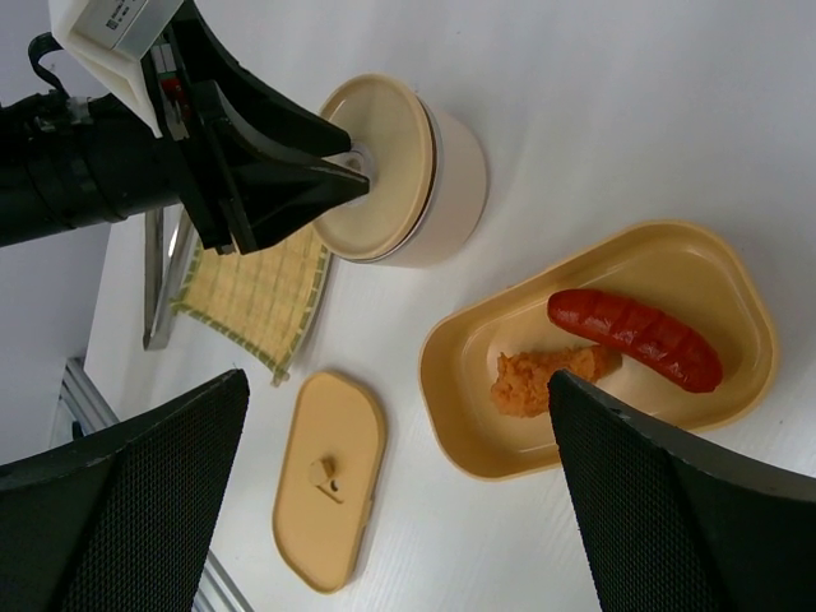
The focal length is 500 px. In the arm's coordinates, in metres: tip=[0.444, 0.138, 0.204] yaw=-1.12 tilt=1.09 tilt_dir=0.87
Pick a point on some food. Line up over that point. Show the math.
Food: pixel (519, 394)
Spot straight below the gripper: (575, 363)
Offset right in the image: about -0.028 m
Offset up in the image: about -0.019 m
Image right, in the arm's axes = (cos(yaw), sin(yaw)) = (cos(-1.12), sin(-1.12)) = (0.436, -0.900)
Image up, in the arm's axes = (-sin(yaw), cos(yaw)) = (0.900, 0.436)
Move = offset right * image right + offset up * image up = -0.028 * (0.436, -0.900) + (-0.019) * (0.900, 0.436) = (-0.029, 0.017) m
New position = tip + move = (0.444, 0.138) + (-0.029, 0.017) = (0.415, 0.155) m
Distance to move = sqrt((-0.029)^2 + 0.017^2) = 0.034 m
Lined up before the move (within 0.02 m)? 0.034 >= 0.02, so no
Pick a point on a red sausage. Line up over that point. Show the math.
Red sausage: pixel (616, 321)
Spot straight below the gripper: (575, 363)
Offset right in the image: about 0.024 m
Offset up in the image: about 0.022 m
Image right, in the arm's axes = (cos(yaw), sin(yaw)) = (cos(-1.12), sin(-1.12)) = (0.436, -0.900)
Image up, in the arm's axes = (-sin(yaw), cos(yaw)) = (0.900, 0.436)
Move = offset right * image right + offset up * image up = 0.024 * (0.436, -0.900) + 0.022 * (0.900, 0.436) = (0.030, -0.012) m
New position = tip + move = (0.444, 0.138) + (0.030, -0.012) = (0.474, 0.126) m
Distance to move = sqrt(0.030^2 + (-0.012)^2) = 0.032 m
Lined up before the move (within 0.02 m)? 0.032 >= 0.02, so no
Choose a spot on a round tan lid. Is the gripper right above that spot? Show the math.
Round tan lid: pixel (380, 114)
Spot straight below the gripper: (575, 363)
Offset right in the image: about -0.095 m
Offset up in the image: about 0.147 m
Image right, in the arm's axes = (cos(yaw), sin(yaw)) = (cos(-1.12), sin(-1.12)) = (0.436, -0.900)
Image up, in the arm's axes = (-sin(yaw), cos(yaw)) = (0.900, 0.436)
Move = offset right * image right + offset up * image up = -0.095 * (0.436, -0.900) + 0.147 * (0.900, 0.436) = (0.091, 0.150) m
New position = tip + move = (0.444, 0.138) + (0.091, 0.150) = (0.535, 0.288) m
Distance to move = sqrt(0.091^2 + 0.150^2) = 0.175 m
Lined up (within 0.02 m)? 0.175 >= 0.02, so no
